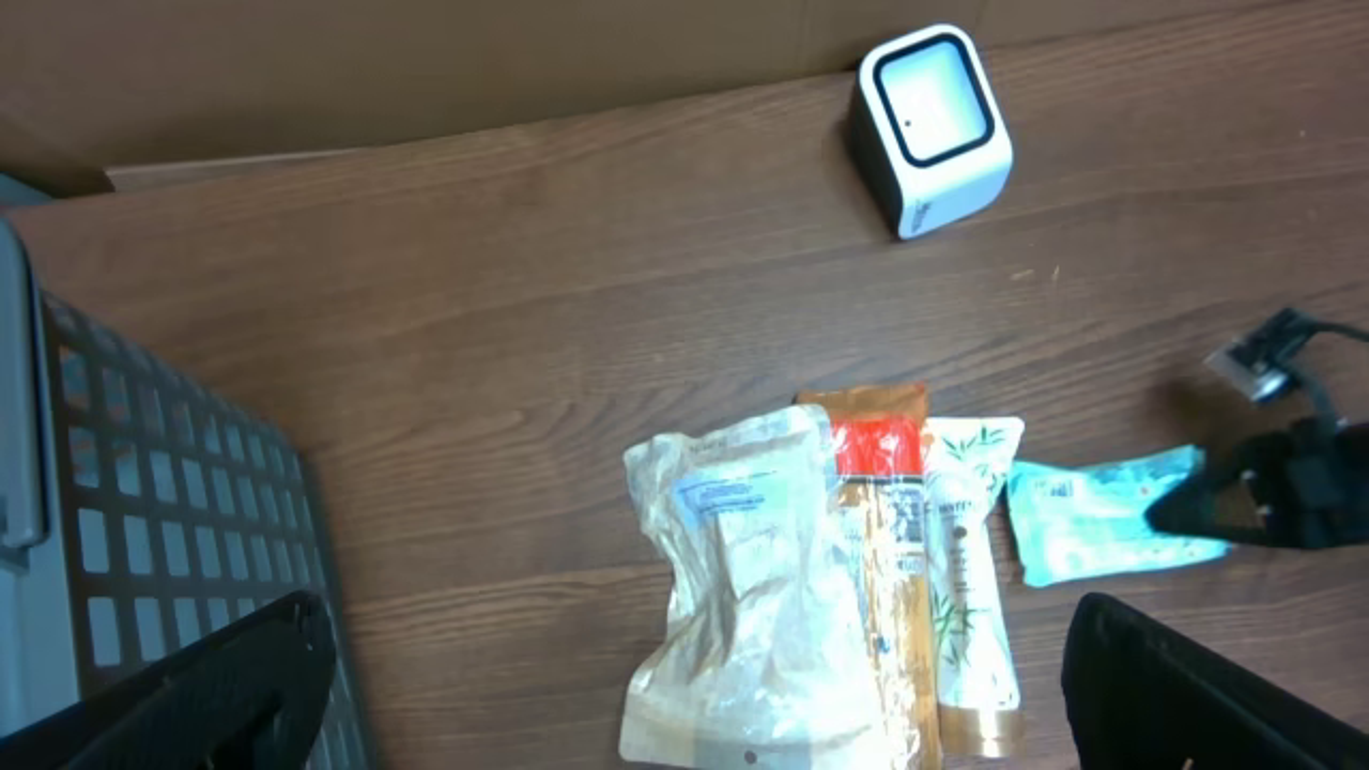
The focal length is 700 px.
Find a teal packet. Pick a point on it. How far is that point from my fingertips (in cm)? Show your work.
Where the fingertips would meet: pixel (680, 633), depth ~ 9.5 cm
Teal packet: pixel (1077, 505), depth ~ 45.8 cm
Ahead = object depth - fingertip depth = 45.8 - 9.5 = 36.3 cm
Right of the fingertips ~ 25.9 cm
Down from the fingertips ~ 4.5 cm
Distance = sqrt(ahead**2 + right**2 + down**2) = sqrt(36.3**2 + 25.9**2 + 4.5**2) = 44.8 cm
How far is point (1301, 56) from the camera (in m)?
0.569
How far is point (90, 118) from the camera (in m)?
0.587
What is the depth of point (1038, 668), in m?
0.457
